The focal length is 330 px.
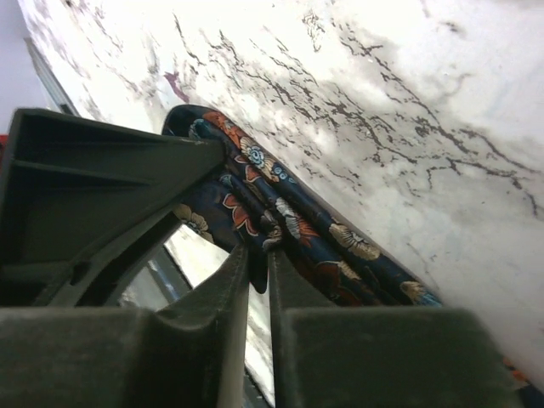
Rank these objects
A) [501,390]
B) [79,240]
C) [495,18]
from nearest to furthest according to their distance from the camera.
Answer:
[501,390], [495,18], [79,240]

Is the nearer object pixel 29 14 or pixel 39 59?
pixel 29 14

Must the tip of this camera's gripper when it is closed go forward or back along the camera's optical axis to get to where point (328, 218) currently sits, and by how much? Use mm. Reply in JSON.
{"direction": "back", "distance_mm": 28}

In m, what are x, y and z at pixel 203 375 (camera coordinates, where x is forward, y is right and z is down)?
(0.055, -0.012, 0.028)

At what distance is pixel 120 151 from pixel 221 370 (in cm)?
10.9

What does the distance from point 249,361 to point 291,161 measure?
211 millimetres

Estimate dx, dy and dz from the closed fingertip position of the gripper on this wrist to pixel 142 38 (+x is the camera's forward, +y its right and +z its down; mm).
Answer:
(48, -72, -119)

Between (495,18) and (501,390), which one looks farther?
(495,18)

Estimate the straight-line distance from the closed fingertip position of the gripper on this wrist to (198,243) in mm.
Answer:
127

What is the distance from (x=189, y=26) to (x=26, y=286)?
12.3cm

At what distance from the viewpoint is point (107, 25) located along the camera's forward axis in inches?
9.32

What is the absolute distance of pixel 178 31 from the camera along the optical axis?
161 mm

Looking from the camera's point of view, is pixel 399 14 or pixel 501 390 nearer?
pixel 501 390

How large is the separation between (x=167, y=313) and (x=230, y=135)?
9.3 centimetres

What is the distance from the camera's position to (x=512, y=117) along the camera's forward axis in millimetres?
67

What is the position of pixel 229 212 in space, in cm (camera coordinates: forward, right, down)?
(14.4, -2.0, 0.3)

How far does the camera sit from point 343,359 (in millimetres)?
31

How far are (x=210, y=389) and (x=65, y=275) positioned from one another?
0.07 m

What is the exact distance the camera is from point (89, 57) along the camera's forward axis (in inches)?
12.12

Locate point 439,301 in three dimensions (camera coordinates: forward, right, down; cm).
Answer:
(9.9, 5.0, 2.9)

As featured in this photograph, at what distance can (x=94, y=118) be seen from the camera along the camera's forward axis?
15.59 inches

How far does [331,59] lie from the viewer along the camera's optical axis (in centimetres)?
9.7

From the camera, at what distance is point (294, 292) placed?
89 millimetres

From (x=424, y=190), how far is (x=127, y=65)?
0.744ft

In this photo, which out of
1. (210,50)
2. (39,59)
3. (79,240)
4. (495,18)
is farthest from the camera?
(39,59)

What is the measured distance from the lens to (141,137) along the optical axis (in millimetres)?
143

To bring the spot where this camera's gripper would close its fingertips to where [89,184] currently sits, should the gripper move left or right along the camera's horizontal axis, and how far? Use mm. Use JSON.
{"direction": "left", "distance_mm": 66}
